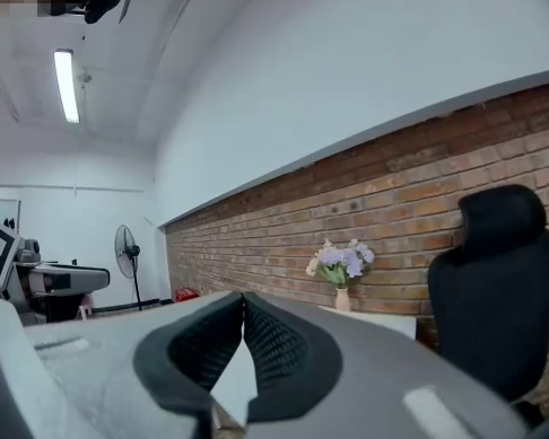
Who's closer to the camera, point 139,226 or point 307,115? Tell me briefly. Point 307,115 is nearer.
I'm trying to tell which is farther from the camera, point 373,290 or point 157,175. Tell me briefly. Point 157,175 is the farther one.
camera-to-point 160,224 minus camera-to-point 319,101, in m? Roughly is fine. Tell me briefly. Point 160,224 is 1.8 m farther back.
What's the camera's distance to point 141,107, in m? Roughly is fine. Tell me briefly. I'd estimate 1.8 m.
